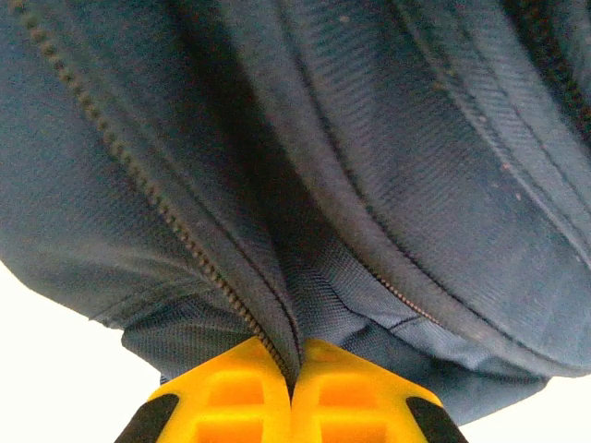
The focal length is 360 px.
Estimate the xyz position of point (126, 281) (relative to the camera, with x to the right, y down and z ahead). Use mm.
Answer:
(-41, 14, 92)

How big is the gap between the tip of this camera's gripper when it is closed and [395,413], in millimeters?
39

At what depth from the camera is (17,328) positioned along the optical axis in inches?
4.43

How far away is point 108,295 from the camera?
0.309 ft

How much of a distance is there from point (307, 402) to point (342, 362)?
0.016 m

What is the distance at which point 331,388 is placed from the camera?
7.0 cm

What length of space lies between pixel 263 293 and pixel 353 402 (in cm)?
2.7

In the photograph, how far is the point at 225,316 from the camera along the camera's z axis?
9.7cm

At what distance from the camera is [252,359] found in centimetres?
7.7

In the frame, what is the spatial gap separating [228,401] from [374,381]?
2.8cm

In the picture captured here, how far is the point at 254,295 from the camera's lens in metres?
0.071

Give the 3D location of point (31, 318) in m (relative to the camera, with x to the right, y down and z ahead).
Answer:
(-0.082, 0.030, 0.114)

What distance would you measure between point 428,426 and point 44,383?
123 millimetres

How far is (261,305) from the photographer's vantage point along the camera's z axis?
2.83 inches

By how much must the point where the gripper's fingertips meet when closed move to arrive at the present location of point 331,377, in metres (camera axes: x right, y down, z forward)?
(0.007, -0.004, -0.023)

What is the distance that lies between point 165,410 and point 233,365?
17 millimetres

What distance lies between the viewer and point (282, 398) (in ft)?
0.207

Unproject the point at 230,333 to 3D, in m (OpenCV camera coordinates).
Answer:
(-0.016, 0.029, 0.098)

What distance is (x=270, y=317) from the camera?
0.073 m

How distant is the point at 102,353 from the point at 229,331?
0.205 ft
